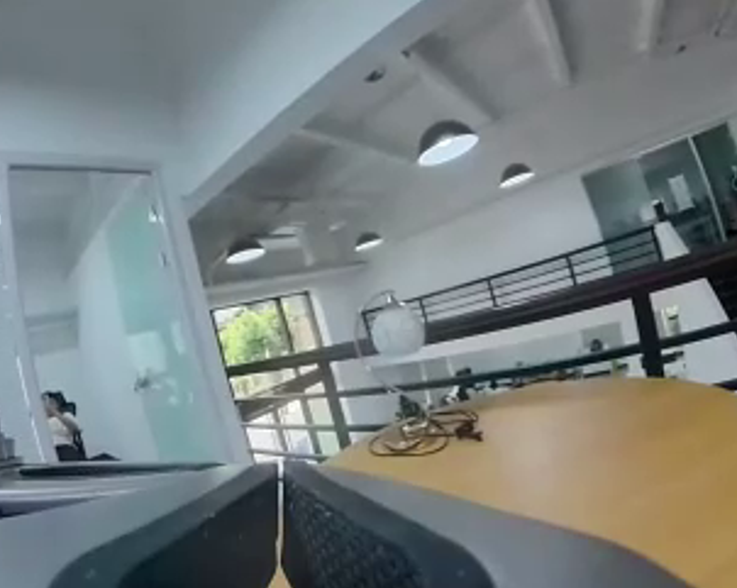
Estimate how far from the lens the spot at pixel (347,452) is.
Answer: Estimated at 100.2 cm.
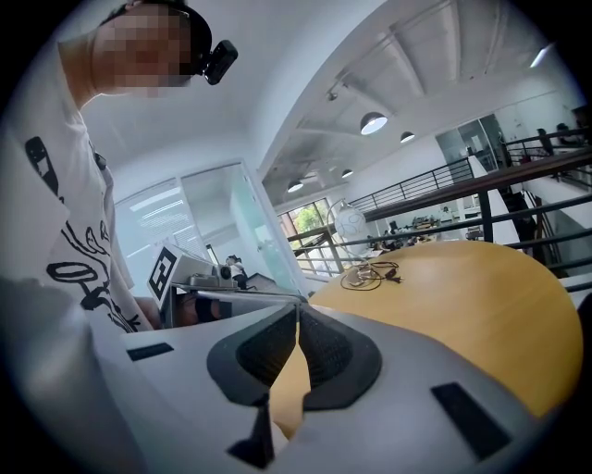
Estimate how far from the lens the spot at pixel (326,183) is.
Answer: Estimated at 540.6 cm.
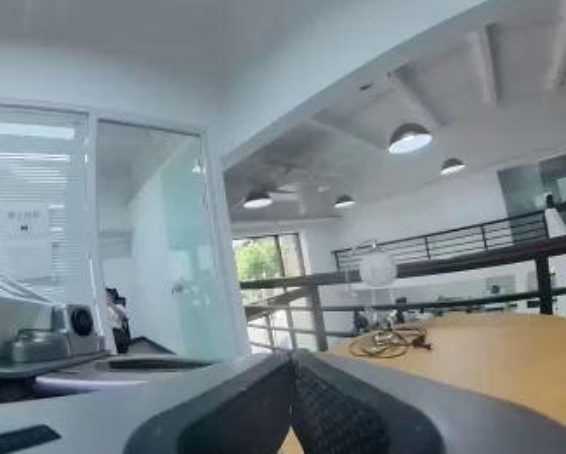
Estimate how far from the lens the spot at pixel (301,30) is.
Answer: Estimated at 171.4 cm.
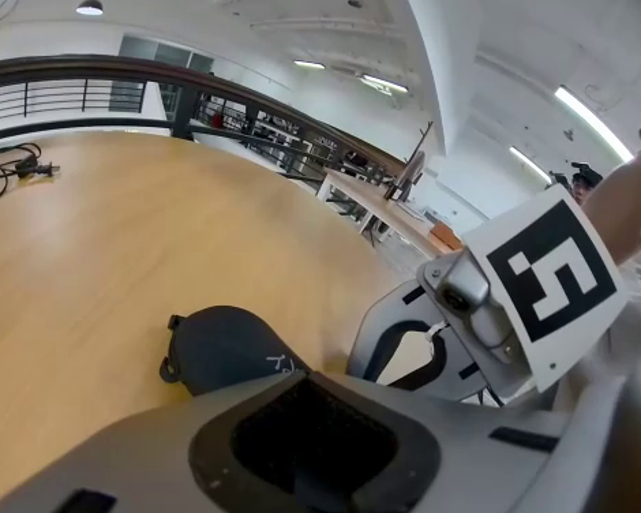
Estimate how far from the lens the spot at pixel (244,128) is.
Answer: Estimated at 399.2 cm.
